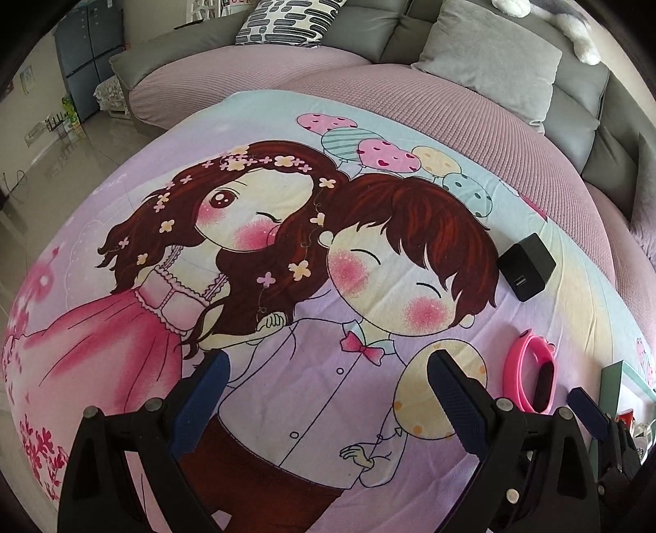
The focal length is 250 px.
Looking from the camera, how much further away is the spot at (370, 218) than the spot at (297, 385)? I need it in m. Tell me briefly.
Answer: 0.048 m more distance.
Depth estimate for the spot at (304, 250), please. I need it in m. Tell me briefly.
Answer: Maybe 0.159 m.
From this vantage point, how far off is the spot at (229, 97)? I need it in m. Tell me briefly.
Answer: Close to 0.286 m.
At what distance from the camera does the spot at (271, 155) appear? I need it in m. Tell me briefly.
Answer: 0.198 m, roughly.
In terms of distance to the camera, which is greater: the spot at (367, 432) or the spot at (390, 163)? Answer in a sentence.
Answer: The spot at (390, 163) lies farther out.
